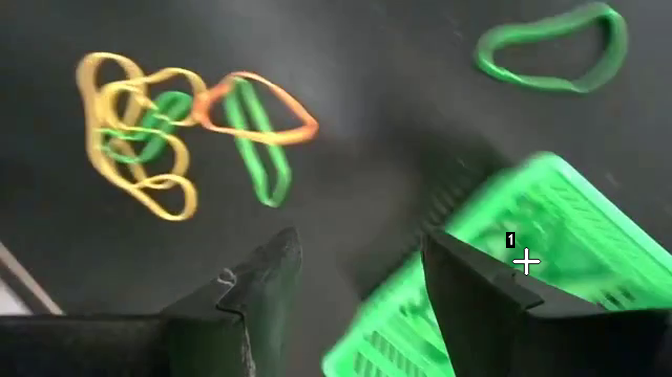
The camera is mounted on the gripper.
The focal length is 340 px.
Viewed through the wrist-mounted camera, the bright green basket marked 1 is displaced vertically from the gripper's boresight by 55 millimeters down.
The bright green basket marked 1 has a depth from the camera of 198 millimeters.
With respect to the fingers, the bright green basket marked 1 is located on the right.
